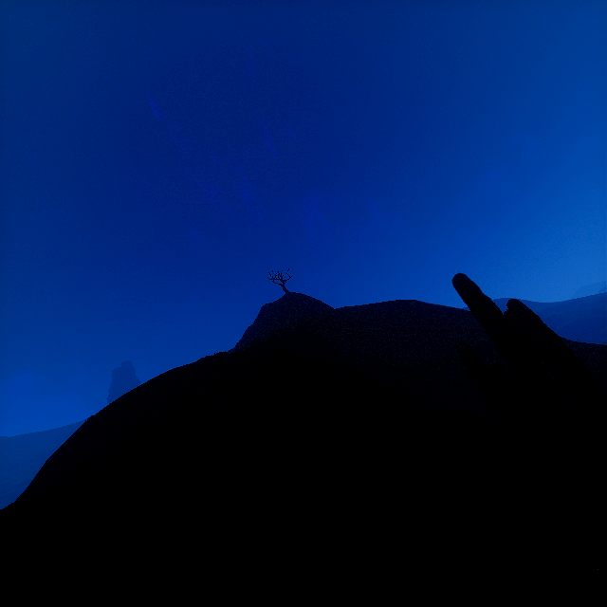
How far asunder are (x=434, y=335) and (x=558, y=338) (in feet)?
58.9

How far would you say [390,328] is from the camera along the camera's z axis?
23453mm

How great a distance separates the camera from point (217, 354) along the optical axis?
37.8 ft

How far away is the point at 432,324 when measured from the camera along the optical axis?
23078mm

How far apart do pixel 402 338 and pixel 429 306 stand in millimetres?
4344

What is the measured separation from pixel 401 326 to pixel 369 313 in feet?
8.96

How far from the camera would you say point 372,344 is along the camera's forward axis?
65.9 feet

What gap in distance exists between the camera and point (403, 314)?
24.5m

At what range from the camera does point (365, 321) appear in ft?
74.4

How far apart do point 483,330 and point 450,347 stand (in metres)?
3.10

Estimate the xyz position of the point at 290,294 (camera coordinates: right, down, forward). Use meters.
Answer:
(-1.45, -1.02, 34.44)

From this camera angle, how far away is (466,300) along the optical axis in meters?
5.72

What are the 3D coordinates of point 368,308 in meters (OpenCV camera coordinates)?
(5.49, 0.44, 25.62)

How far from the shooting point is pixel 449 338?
21.7 meters

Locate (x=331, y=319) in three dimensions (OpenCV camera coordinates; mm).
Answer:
(2014, 1126, 21844)

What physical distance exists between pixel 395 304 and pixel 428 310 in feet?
8.39

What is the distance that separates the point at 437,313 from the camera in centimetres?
2411
